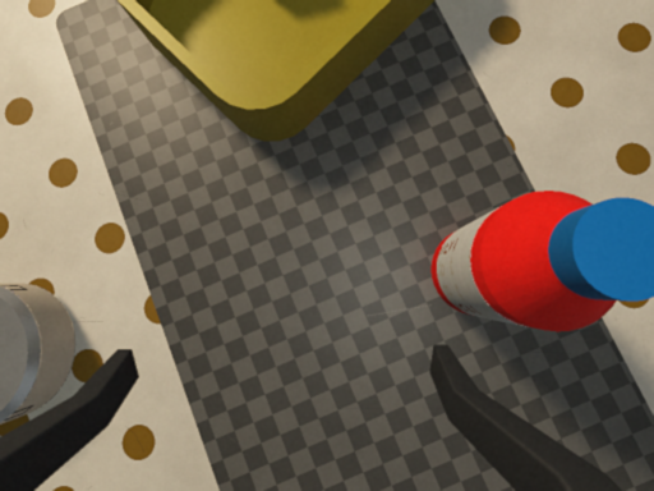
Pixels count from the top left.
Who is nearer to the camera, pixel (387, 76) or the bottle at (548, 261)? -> The bottle at (548, 261)
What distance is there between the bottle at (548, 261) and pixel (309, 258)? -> 5.6 inches
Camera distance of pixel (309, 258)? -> 9.2 inches
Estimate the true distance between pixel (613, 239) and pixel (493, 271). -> 1.6 inches
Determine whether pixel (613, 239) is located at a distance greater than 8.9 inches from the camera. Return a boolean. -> False
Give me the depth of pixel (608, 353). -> 8.5 inches
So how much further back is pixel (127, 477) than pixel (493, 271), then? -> 3.5 inches
